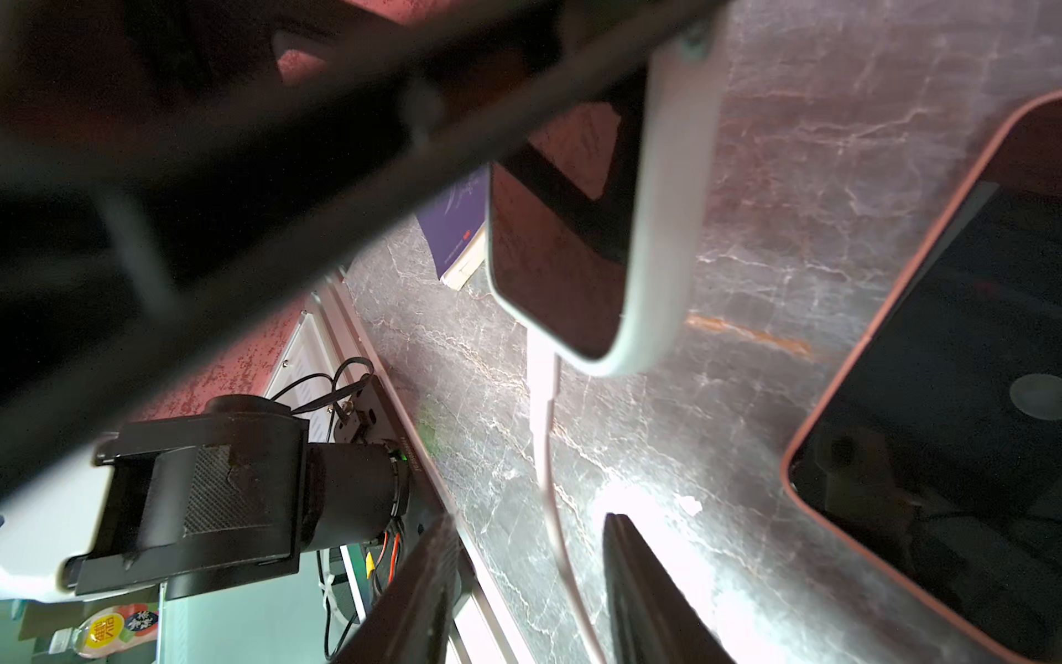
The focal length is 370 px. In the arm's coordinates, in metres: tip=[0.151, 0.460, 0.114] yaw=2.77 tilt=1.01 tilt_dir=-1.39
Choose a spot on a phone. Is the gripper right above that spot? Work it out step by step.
Phone: at (923, 460)
Going straight down, the gripper lands at: (669, 510)
Error right in the picture: about 0.085 m
Error up in the picture: about 0.019 m
Picture right, in the arm's axes = (cos(yaw), sin(yaw)) = (cos(2.77), sin(2.77)) = (-0.932, 0.363)
Picture up, in the arm's axes = (-sin(yaw), cos(yaw)) = (-0.363, -0.932)
Move = error right * picture right + error up * picture up = 0.085 * (-0.932, 0.363) + 0.019 * (-0.363, -0.932) = (-0.086, 0.013) m
Goal = tip + move = (0.151, 0.460) + (-0.086, 0.013) = (0.065, 0.473) m
Length of the move = sqrt((-0.086)^2 + 0.013^2) = 0.087 m
Lined up (within 0.02 m)? 0.087 >= 0.02, so no
